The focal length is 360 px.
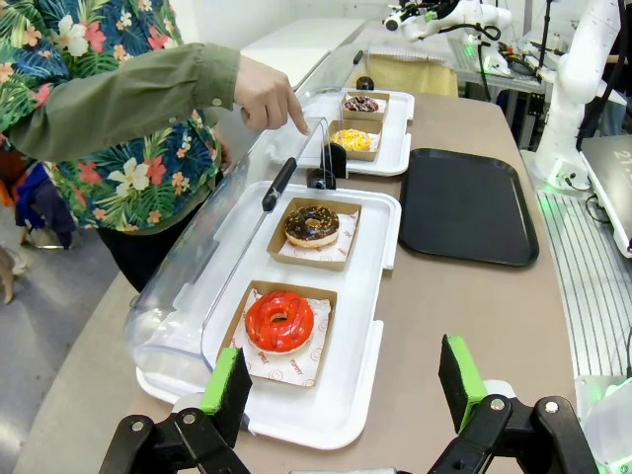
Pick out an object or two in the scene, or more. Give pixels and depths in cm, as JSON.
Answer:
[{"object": "red donut", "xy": [278, 320], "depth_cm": 47.9}, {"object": "black tray", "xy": [466, 206], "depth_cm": 65.7}]

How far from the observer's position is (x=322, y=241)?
578 mm

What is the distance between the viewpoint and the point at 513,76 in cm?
156.9

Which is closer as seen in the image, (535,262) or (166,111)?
(166,111)

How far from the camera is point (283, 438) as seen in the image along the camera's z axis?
35.9 centimetres

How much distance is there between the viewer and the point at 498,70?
1.586 meters

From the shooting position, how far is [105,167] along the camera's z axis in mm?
558

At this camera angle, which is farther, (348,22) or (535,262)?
(348,22)

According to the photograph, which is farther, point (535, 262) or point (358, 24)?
point (358, 24)

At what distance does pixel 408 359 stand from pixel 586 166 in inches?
35.30

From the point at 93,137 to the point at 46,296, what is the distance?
6.211 feet

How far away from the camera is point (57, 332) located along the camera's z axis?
149.6 cm

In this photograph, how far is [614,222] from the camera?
68.8cm

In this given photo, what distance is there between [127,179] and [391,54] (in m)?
1.444

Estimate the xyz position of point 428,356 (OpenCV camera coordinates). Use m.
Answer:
(0.149, 0.153, 0.446)

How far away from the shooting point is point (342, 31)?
2.024 m

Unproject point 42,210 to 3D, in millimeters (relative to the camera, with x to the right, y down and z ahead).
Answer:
(-1661, -192, 1727)

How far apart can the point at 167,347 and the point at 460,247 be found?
485 mm
